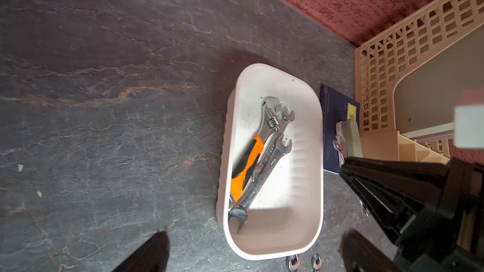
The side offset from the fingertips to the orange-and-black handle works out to 0.7 inches left.
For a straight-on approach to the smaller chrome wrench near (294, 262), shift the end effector 2.7 inches right and 9.5 inches down.
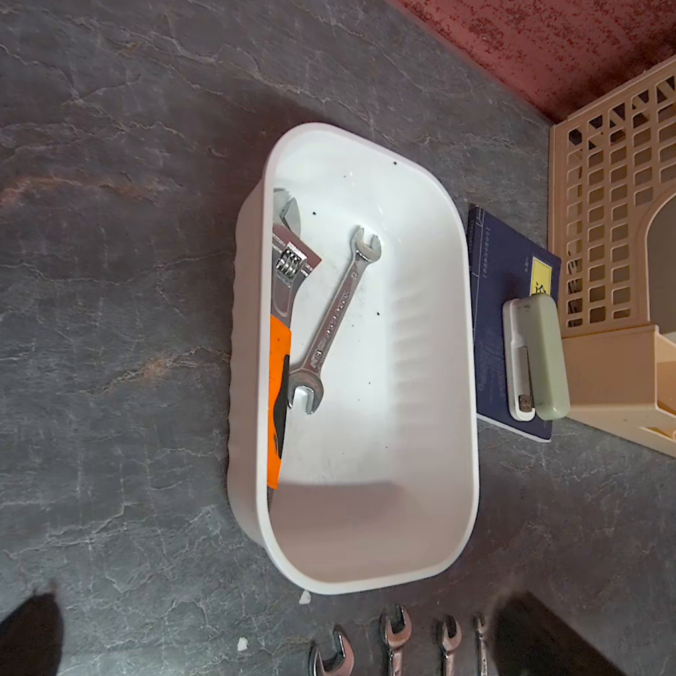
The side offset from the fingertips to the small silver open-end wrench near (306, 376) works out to 0.8 inches right.
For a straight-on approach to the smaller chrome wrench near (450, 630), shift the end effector 5.4 inches right and 10.0 inches down.
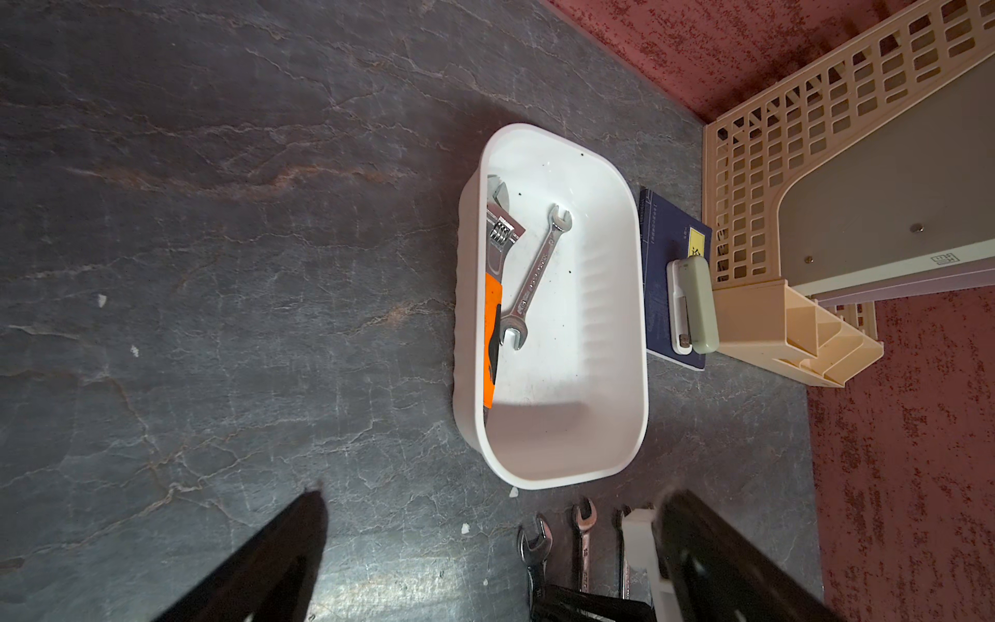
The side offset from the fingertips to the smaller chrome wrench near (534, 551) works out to 1.4 inches right.
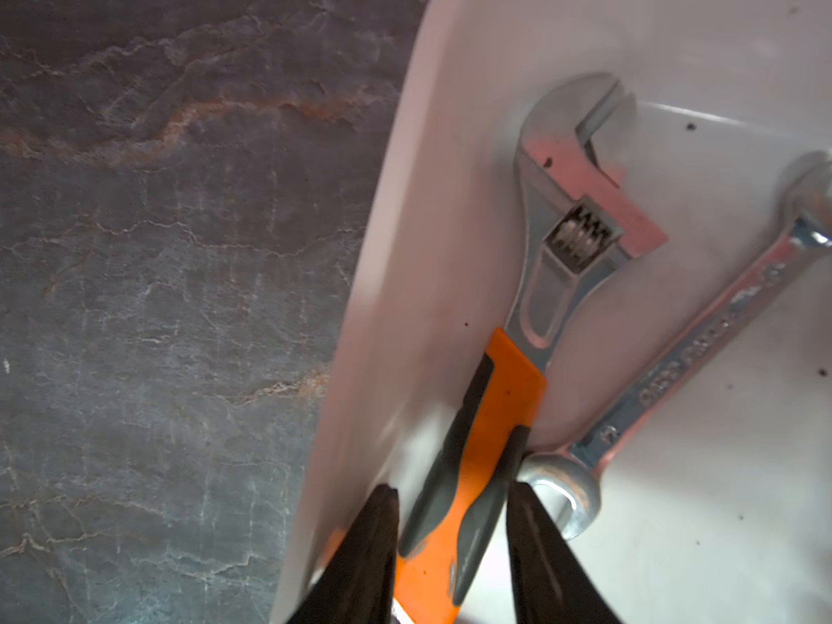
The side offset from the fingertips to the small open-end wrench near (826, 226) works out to 4.6 inches right.
